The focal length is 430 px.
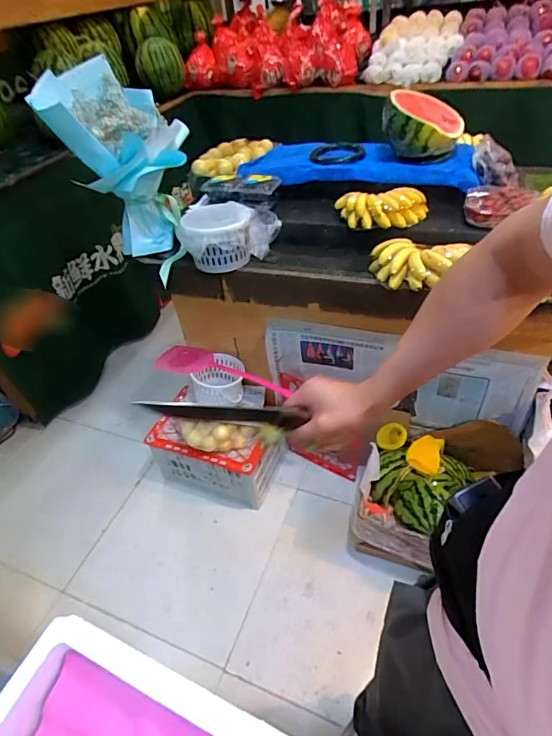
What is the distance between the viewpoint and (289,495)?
62.93 inches

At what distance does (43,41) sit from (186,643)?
2.756m

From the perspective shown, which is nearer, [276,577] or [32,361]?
[276,577]

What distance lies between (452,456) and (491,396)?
28.3cm

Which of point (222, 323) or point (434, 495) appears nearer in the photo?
point (434, 495)

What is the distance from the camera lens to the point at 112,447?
6.348 feet

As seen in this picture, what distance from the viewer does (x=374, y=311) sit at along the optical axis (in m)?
1.059

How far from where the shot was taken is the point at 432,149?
110.7cm

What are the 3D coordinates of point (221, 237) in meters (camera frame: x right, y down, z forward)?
(-0.133, -0.319, 1.060)

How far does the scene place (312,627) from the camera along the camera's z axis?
51.18 inches

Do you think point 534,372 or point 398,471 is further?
point 398,471

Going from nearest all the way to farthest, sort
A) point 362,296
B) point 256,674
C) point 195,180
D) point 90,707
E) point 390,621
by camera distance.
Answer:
point 90,707 → point 390,621 → point 362,296 → point 256,674 → point 195,180

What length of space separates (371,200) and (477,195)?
24.2 centimetres

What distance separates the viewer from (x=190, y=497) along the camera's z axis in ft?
5.367

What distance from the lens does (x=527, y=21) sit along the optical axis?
79.36 inches

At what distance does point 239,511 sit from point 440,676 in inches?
46.14

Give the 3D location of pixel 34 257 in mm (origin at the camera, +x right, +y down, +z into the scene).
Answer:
(-1024, -469, 1835)

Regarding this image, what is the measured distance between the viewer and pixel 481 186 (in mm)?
1056

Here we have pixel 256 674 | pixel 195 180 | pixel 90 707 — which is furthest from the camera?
pixel 195 180

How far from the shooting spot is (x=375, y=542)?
1.300 metres

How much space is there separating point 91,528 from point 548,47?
2804 mm

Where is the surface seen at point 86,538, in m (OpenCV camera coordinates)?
(-0.729, 0.659, 1.672)

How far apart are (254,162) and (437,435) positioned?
102.9 centimetres
